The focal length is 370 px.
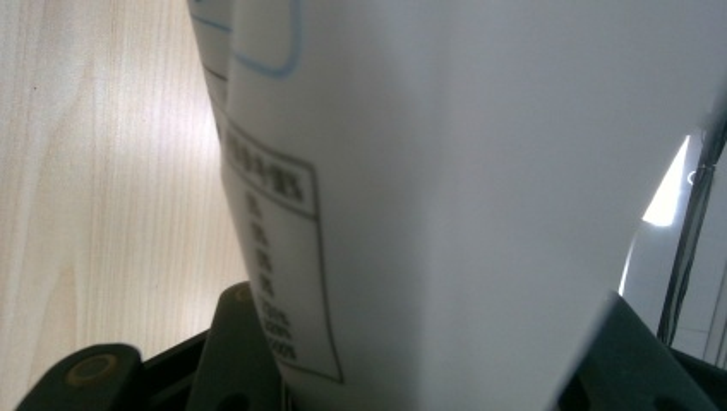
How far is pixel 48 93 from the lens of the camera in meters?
0.137

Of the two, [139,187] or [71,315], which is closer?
[71,315]

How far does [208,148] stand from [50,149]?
126 millimetres

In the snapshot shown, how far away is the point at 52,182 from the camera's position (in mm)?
144

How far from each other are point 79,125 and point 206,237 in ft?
0.487

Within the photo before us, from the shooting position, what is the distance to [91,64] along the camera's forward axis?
0.153 metres

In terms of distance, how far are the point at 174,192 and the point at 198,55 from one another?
0.282 ft

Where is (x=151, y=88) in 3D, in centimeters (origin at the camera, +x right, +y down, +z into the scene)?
(-11.0, -6.1, 19.3)

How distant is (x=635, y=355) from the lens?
6.3cm

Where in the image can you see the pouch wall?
(479, 187)

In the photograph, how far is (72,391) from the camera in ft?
0.183

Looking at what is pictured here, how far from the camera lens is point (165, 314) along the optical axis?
247 mm

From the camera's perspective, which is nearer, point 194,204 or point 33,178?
point 33,178

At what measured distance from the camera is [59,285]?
0.157m

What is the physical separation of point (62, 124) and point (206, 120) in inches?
4.47

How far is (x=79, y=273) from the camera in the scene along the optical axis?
0.167 meters

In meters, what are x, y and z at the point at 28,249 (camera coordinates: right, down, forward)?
(-0.126, 0.017, 0.140)

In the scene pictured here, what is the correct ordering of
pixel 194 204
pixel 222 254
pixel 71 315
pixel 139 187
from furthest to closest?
pixel 222 254 > pixel 194 204 > pixel 139 187 > pixel 71 315
